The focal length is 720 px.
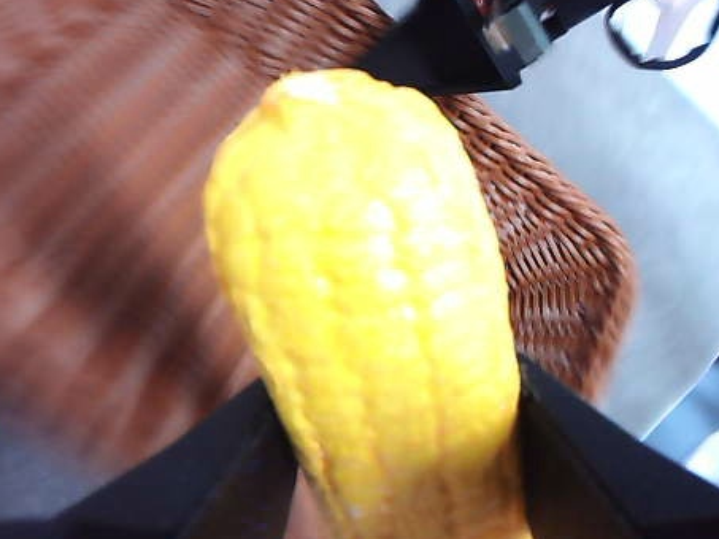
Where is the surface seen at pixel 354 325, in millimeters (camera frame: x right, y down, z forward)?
(-1, 9, 118)

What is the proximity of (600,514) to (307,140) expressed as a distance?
7.2 centimetres

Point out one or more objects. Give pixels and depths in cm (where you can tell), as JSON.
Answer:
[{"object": "yellow vegetable", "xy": [369, 328], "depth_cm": 11.8}, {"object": "basket", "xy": [110, 137]}]

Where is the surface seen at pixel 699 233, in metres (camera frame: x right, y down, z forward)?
(0.332, -0.035, 0.686)

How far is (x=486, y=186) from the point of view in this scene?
1.339 ft

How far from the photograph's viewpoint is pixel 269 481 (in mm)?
138

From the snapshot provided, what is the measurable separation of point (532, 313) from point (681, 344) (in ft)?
0.816

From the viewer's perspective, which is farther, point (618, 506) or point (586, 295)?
point (586, 295)

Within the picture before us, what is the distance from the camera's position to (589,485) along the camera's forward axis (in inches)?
4.35

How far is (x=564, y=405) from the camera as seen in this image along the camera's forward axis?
0.130m

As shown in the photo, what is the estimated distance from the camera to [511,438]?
13.8 cm

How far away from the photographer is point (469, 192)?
0.406 feet

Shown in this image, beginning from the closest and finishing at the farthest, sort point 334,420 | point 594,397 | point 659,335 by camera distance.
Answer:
point 334,420, point 594,397, point 659,335

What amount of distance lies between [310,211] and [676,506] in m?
0.066

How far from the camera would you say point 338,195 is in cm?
11.1

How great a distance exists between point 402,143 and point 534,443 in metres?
0.062

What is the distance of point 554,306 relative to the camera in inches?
15.98

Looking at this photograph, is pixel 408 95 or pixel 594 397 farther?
pixel 594 397
